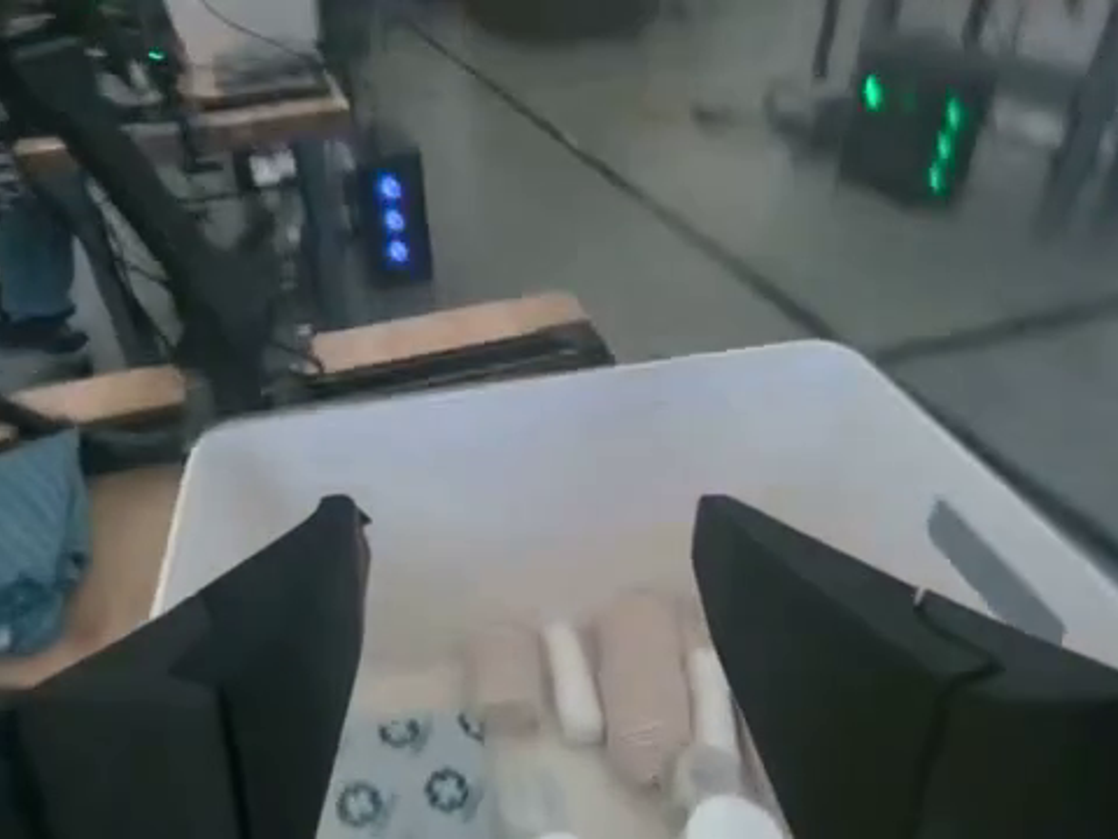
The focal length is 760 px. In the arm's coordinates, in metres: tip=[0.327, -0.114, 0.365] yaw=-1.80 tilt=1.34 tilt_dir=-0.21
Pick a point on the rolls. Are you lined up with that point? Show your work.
Rolls: at (639, 653)
Spot straight below the gripper: below the picture
Error right in the picture ≈ 0.071 m
Error up in the picture ≈ 0.226 m
Picture right, in the arm's axes = (cos(yaw), sin(yaw)) = (cos(-1.80), sin(-1.80)) = (-0.227, -0.974)
Picture up, in the arm's axes = (-sin(yaw), cos(yaw)) = (0.974, -0.227)
Move = error right × picture right + error up × picture up = 0.071 × (-0.227, -0.974) + 0.226 × (0.974, -0.227) = (0.204, -0.120) m
New position = tip + move = (0.327, -0.114) + (0.204, -0.120) = (0.531, -0.234) m
Length of the move = √(0.204² + (-0.120)²) = 0.237 m
Lined up (within 0.02 m)? 0.237 ≥ 0.02, so no
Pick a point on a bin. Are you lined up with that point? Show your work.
Bin: at (490, 504)
Spot straight below the gripper: below the picture
Error right in the picture ≈ -0.014 m
Error up in the picture ≈ 0.285 m
Picture right, in the arm's axes = (cos(yaw), sin(yaw)) = (cos(-1.80), sin(-1.80)) = (-0.227, -0.974)
Picture up, in the arm's axes = (-sin(yaw), cos(yaw)) = (0.974, -0.227)
Move = error right × picture right + error up × picture up = -0.014 × (-0.227, -0.974) + 0.285 × (0.974, -0.227) = (0.281, -0.051) m
New position = tip + move = (0.327, -0.114) + (0.281, -0.051) = (0.608, -0.165) m
Length of the move = √(0.281² + (-0.051)²) = 0.286 m
Lined up (within 0.02 m)? 0.286 ≥ 0.02, so no
